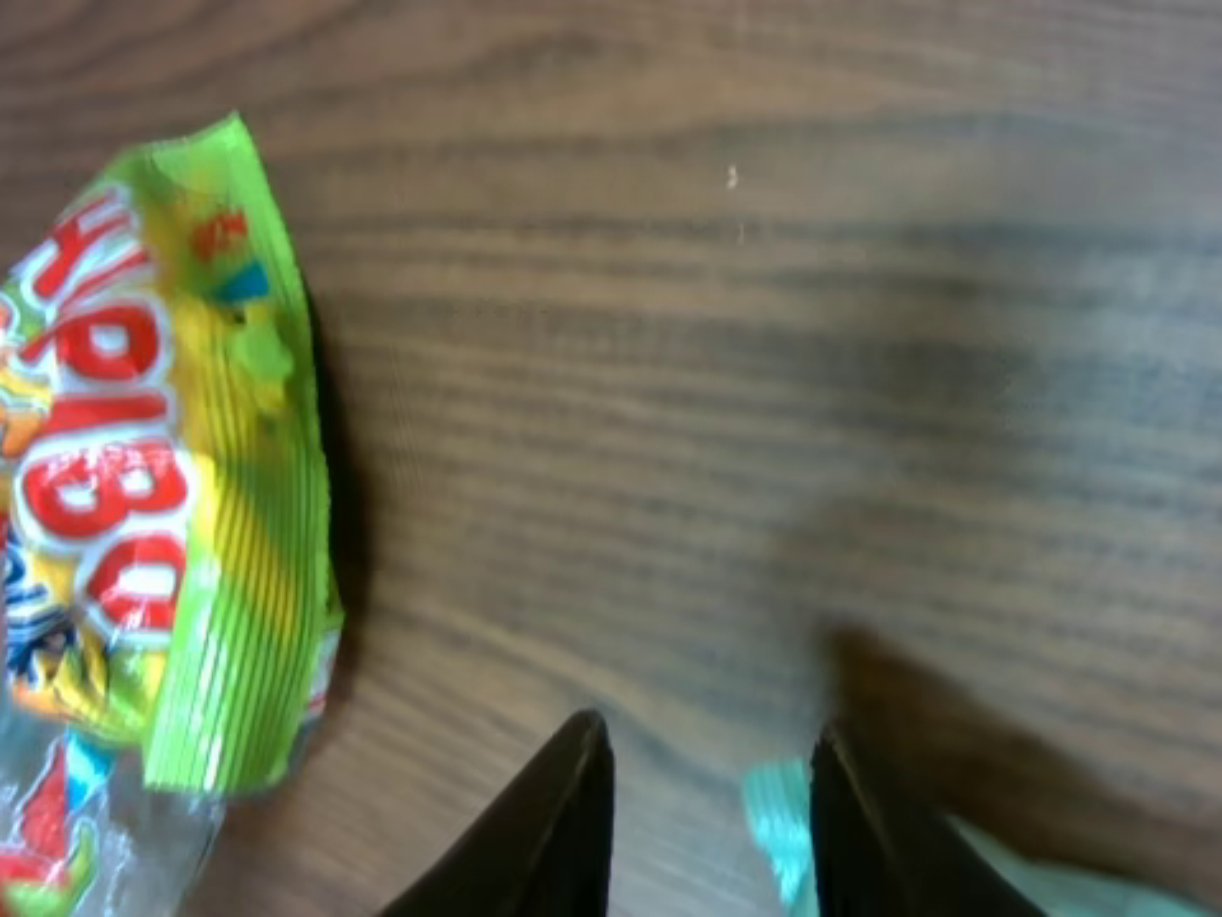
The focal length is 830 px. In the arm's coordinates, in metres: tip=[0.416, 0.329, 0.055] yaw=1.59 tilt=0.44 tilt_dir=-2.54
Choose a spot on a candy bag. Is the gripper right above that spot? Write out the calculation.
Candy bag: pixel (123, 615)
Spot straight below the gripper: (793, 622)
Gap right in the image ~ -0.112 m
Gap up in the image ~ 0.004 m
Image right, in the arm's axes = (cos(yaw), sin(yaw)) = (cos(1.59), sin(1.59)) = (-0.019, 1.000)
Image up, in the arm's axes = (-sin(yaw), cos(yaw)) = (-1.000, -0.019)
Move = gap right * image right + gap up * image up = -0.112 * (-0.019, 1.000) + 0.004 * (-1.000, -0.019) = (-0.002, -0.112) m
Goal = tip + move = (0.416, 0.329) + (-0.002, -0.112) = (0.414, 0.217) m
Distance to move = sqrt((-0.002)**2 + (-0.112)**2) = 0.112 m
Lined up (within 0.02 m)? 0.112 >= 0.02, so no
